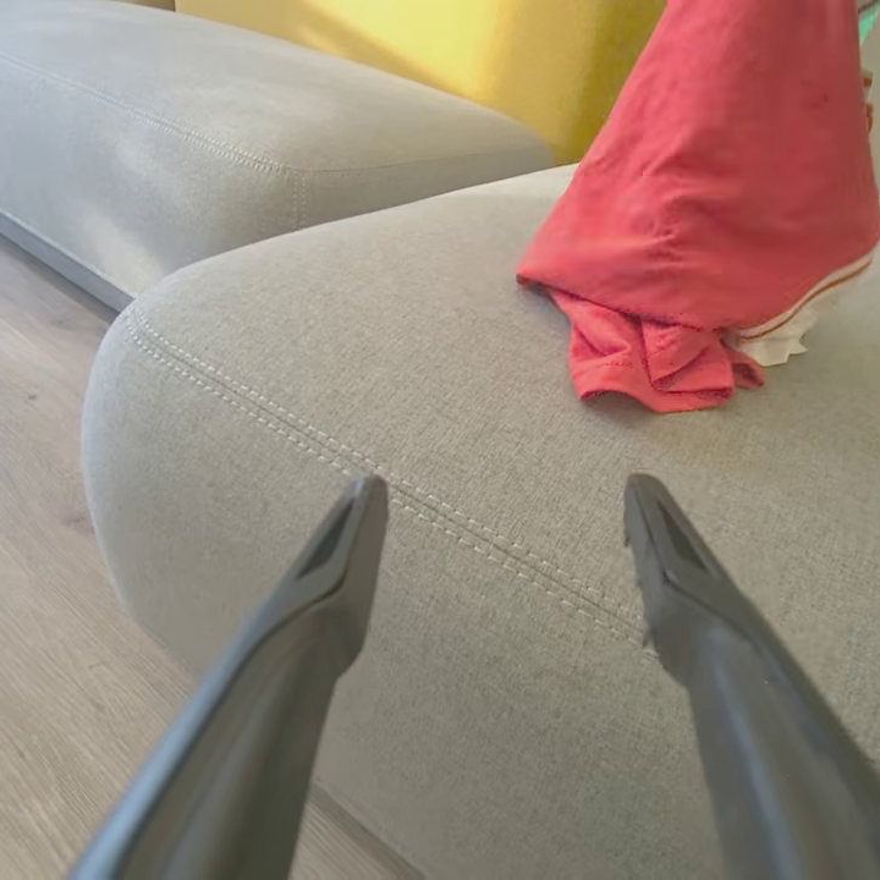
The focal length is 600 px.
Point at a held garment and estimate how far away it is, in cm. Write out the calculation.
Pixel: (720, 209)
Edges: (602, 128), (859, 274)
Size in pixels = sqrt((859 - 602)^2 + (274 - 128)^2) = 296 px
True size: about 14.4 cm
Distance from the camera = focal length * true size / size in pixels = 600 * 14.4 / 296 = 29.2 cm
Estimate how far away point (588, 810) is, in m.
0.22
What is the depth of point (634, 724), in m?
0.21
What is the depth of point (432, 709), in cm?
24.6
